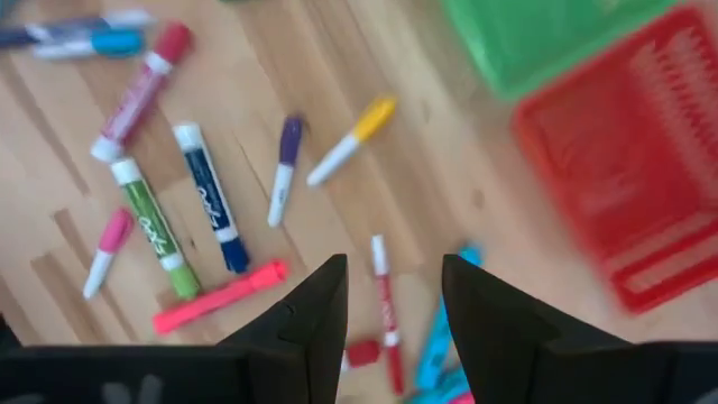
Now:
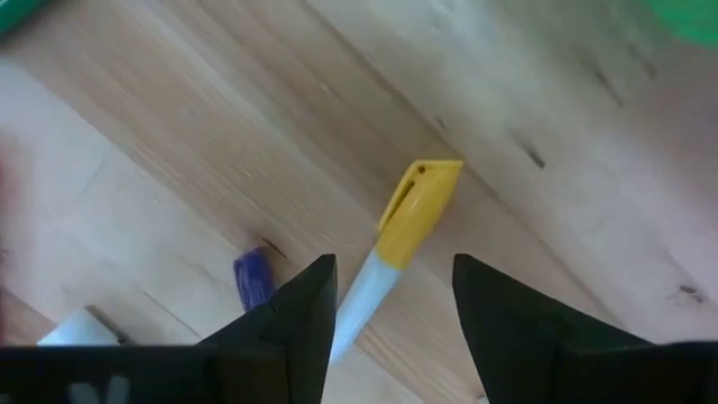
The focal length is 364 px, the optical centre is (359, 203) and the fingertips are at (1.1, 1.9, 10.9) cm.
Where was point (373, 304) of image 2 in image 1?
[341, 157]
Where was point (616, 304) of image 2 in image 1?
[444, 193]
